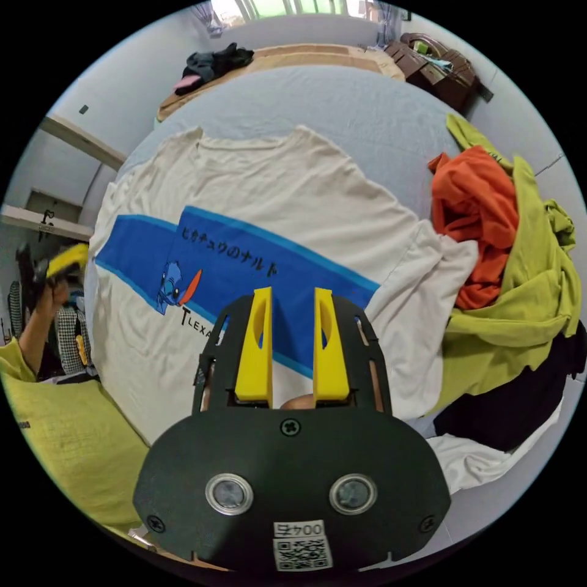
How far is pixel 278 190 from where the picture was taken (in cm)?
22.1

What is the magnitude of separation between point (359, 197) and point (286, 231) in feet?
0.370

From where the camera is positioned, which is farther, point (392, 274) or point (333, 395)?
point (392, 274)

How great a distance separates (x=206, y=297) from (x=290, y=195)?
0.192 m

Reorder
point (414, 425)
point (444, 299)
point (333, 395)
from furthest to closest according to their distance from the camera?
point (414, 425), point (444, 299), point (333, 395)

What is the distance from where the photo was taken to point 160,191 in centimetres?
25.5

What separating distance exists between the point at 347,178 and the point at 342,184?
0.042ft

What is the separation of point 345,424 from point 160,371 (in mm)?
350

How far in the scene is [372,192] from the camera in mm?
196

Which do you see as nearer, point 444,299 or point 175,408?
point 444,299

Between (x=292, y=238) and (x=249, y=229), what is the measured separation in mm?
65

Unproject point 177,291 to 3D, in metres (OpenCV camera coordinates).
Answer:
(-0.192, -0.011, 0.240)

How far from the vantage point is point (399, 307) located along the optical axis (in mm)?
191

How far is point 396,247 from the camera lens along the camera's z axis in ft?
0.625

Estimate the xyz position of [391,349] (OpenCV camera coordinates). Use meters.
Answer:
(0.123, 0.066, 0.193)

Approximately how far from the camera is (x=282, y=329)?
0.710 ft

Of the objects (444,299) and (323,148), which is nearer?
(444,299)

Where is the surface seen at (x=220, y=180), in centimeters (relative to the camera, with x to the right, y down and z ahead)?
(-12.8, -20.2, 23.5)

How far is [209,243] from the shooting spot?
23.4 centimetres

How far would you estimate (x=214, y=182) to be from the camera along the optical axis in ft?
0.774

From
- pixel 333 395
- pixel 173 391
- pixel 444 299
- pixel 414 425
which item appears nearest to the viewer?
pixel 333 395

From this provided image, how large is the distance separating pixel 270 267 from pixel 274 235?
0.145 feet

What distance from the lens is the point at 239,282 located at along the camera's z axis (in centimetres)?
22.6
